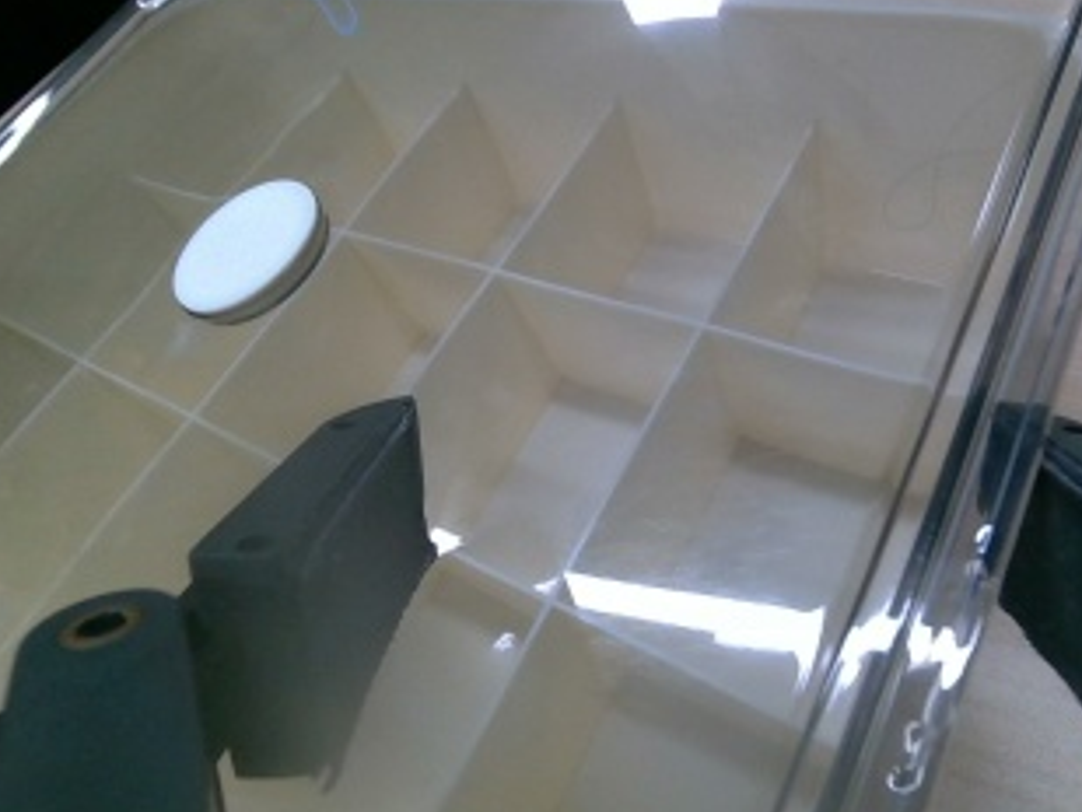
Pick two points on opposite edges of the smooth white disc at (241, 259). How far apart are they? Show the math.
Actual size ≈ 3.6 cm
Endpoints: (179, 306), (319, 201)
Size in the image = √((319 − 179)² + (306 − 201)²) = 175 px
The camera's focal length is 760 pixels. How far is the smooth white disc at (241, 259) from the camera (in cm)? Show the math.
Depth = focal length × actual size / size in the image = 760 × 3.6 / 175 = 15.6 cm
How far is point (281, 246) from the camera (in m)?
0.159
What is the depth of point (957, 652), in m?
0.085
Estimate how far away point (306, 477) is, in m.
0.078
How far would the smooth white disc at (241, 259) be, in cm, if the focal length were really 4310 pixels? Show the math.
Depth = focal length × actual size / size in the image = 4310 × 3.6 / 175 = 88.7 cm
